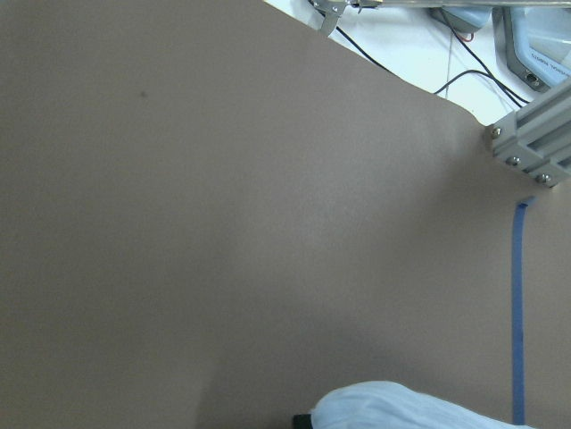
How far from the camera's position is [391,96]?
0.314m

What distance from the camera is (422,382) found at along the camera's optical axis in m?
0.236

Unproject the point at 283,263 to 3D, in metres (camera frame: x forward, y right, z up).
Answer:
(0.229, -0.001, -0.025)

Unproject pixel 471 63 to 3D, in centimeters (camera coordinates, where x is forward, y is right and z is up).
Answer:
(56.3, 25.2, 20.8)

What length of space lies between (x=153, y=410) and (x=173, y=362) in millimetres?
21

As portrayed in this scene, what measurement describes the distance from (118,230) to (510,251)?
268 mm

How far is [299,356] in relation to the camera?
213 mm

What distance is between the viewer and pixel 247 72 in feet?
0.879

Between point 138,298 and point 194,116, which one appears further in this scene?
point 194,116

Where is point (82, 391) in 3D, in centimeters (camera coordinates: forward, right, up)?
(17.2, -8.5, -7.2)

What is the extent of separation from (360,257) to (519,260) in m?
0.138

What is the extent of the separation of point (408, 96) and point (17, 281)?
0.282 m

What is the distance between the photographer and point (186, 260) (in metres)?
0.209

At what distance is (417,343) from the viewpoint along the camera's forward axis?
0.244 m

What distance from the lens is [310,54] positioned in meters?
0.296

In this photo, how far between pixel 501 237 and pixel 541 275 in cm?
4.2

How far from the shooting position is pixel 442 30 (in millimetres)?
564

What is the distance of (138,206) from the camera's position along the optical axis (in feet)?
0.687

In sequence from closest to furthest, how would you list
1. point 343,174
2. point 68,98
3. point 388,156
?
point 68,98 < point 343,174 < point 388,156

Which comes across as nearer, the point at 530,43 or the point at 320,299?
the point at 320,299

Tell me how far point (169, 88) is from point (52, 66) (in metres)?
0.060

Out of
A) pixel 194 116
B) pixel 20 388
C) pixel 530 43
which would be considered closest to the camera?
pixel 20 388
